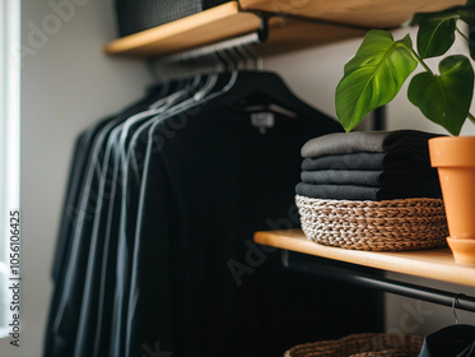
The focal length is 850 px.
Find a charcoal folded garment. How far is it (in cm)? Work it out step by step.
Position in the image: (369, 191)
Edge pixels: (297, 191), (441, 191)
Size in pixels = 441 - 297 = 144 px
Actual size ≈ 22.2 cm
Distance = focal length × actual size / size in pixels = 850 × 22.2 / 144 = 131.0 cm
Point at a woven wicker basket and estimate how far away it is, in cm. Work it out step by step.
Position in the image: (375, 223)
Edge pixels: (301, 219), (446, 226)
Size in pixels = √((446 - 301)² + (226 - 219)²) = 145 px
Actual size ≈ 21.9 cm
Distance = focal length × actual size / size in pixels = 850 × 21.9 / 145 = 128.4 cm
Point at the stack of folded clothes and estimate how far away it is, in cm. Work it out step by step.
Position in the image: (368, 166)
Edge pixels: (302, 168), (434, 168)
Size in pixels = 434 - 302 = 132 px
Actual size ≈ 20.5 cm
Distance = focal length × actual size / size in pixels = 850 × 20.5 / 132 = 132.0 cm
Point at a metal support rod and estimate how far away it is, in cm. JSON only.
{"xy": [436, 295], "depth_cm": 131.1}
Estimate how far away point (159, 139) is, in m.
1.511
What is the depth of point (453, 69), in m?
1.175
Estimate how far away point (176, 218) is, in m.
1.541
